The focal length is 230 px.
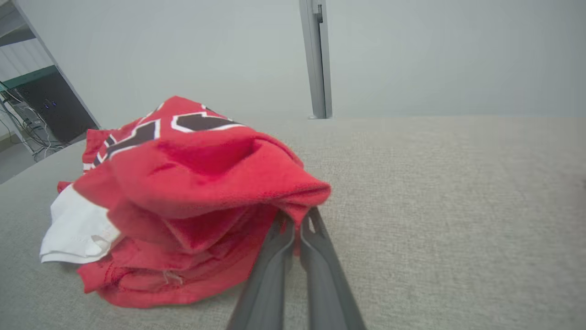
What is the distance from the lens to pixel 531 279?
0.12 m

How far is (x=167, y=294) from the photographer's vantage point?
14.2cm

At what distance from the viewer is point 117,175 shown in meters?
0.08

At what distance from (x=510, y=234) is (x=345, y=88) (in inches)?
20.76

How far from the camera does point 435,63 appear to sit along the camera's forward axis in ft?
1.62

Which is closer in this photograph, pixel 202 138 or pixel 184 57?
pixel 202 138

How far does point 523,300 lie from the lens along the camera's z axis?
117 mm

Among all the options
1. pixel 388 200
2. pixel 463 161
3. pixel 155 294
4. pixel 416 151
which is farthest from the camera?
pixel 416 151

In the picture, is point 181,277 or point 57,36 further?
point 57,36

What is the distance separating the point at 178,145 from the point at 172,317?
121 mm

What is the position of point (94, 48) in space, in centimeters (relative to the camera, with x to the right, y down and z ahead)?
(-67.9, -46.3, 74.4)

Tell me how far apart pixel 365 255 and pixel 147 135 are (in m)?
0.14

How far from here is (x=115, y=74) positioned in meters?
0.79

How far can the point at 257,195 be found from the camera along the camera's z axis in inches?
3.10

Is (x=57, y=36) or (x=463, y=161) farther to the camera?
(x=57, y=36)

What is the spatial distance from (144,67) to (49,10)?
0.38m

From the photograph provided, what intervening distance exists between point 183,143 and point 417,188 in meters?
0.18

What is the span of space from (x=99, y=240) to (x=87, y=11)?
35.70 inches

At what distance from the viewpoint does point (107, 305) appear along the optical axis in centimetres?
15.9

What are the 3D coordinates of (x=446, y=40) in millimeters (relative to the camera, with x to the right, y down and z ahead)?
(323, -301, 462)

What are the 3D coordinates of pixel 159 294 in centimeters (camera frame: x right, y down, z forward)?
(-8.7, 7.2, 14.5)

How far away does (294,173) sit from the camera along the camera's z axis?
0.08 meters

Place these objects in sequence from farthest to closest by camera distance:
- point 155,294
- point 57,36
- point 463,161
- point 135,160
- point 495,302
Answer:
1. point 57,36
2. point 463,161
3. point 155,294
4. point 495,302
5. point 135,160
